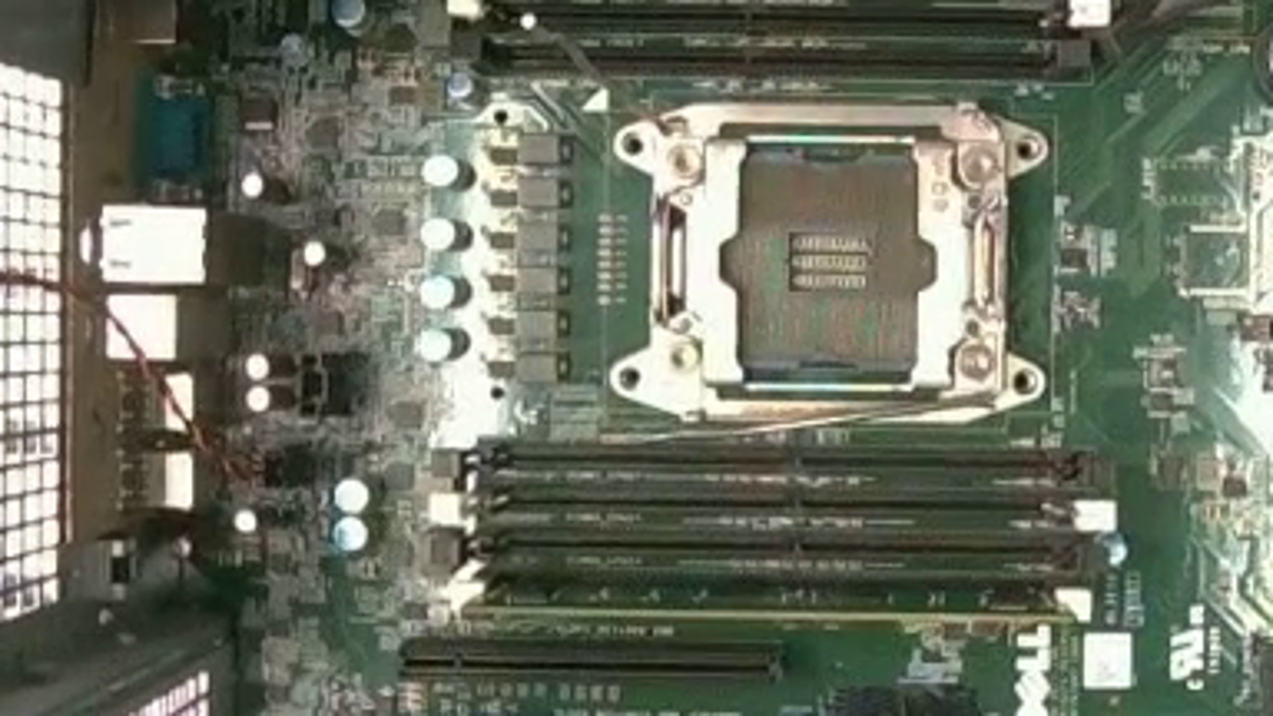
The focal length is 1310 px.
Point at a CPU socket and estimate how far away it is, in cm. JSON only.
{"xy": [827, 256], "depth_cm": 31.0}
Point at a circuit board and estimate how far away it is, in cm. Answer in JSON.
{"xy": [760, 323], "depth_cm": 31.0}
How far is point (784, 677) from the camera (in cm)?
31.2
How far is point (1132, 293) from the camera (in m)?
0.313
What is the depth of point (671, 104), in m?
0.313
